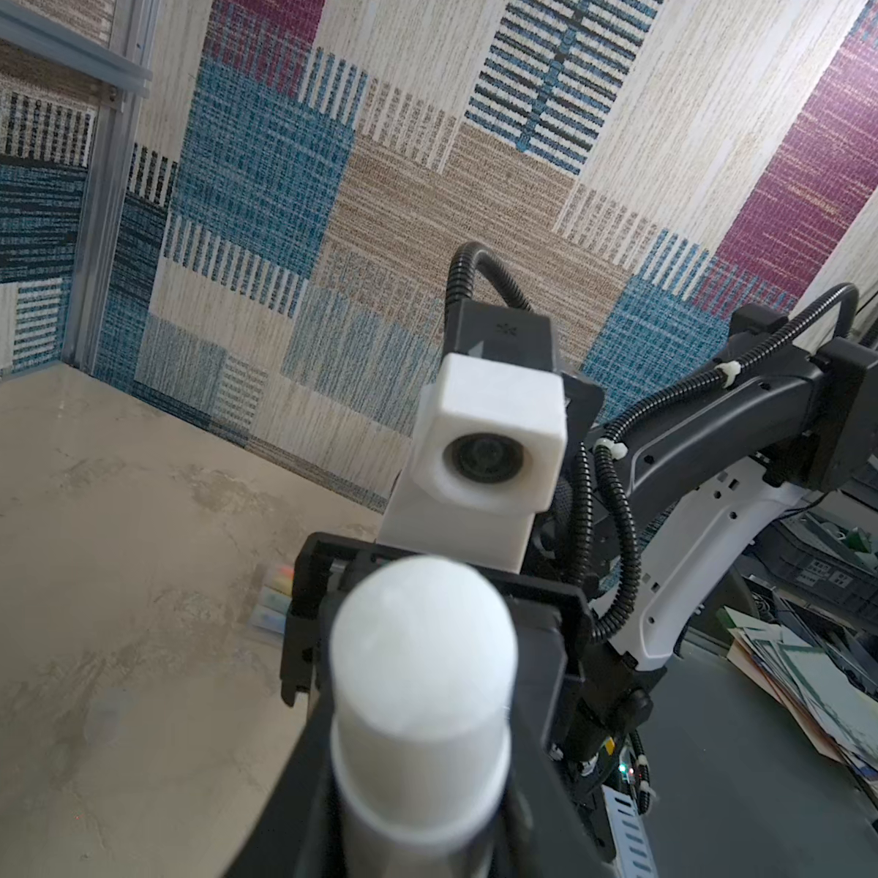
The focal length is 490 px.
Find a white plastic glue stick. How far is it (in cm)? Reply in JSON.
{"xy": [421, 632], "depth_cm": 5.9}
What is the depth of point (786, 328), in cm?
36.0
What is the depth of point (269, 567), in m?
0.554
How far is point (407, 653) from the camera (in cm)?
5.8
